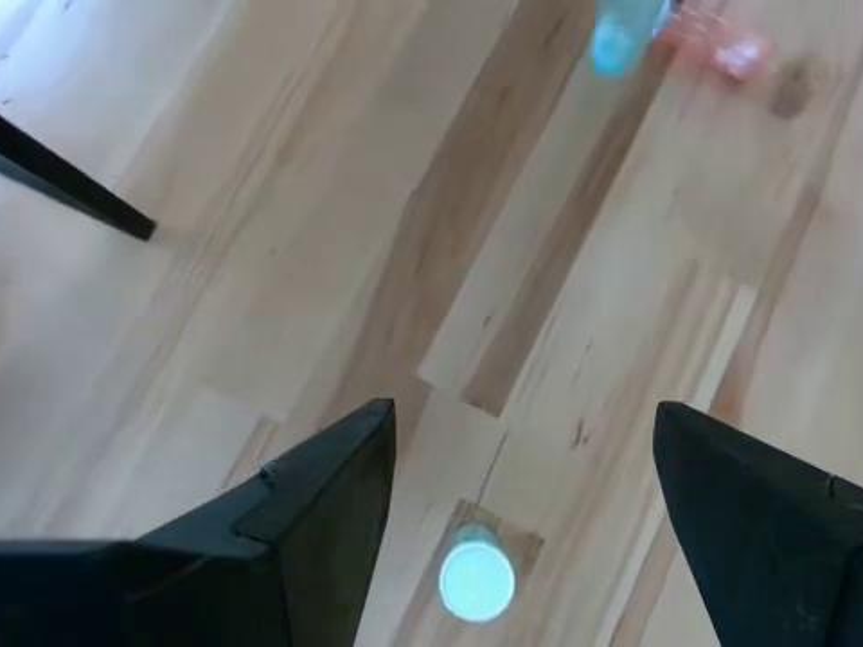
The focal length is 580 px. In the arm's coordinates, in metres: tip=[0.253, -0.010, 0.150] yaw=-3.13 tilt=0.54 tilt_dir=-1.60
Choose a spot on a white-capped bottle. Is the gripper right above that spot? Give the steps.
White-capped bottle: pixel (479, 579)
Spot straight below the gripper: (498, 439)
Error right in the picture ≈ -0.010 m
Error up in the picture ≈ -0.049 m
Picture right, in the arm's axes = (cos(yaw), sin(yaw)) = (cos(-3.13), sin(-3.13)) = (-1.000, -0.012)
Picture up, in the arm's axes = (-sin(yaw), cos(yaw)) = (0.012, -1.000)
Move = error right × picture right + error up × picture up = -0.010 × (-1.000, -0.012) + (-0.049) × (0.012, -1.000) = (0.009, 0.049) m
Goal = tip + move = (0.253, -0.010) + (0.009, 0.049) = (0.262, 0.039) m
Distance to move = √(0.009² + 0.049²) = 0.050 m
Lined up (within 0.02 m)? 0.050 ≥ 0.02, so no
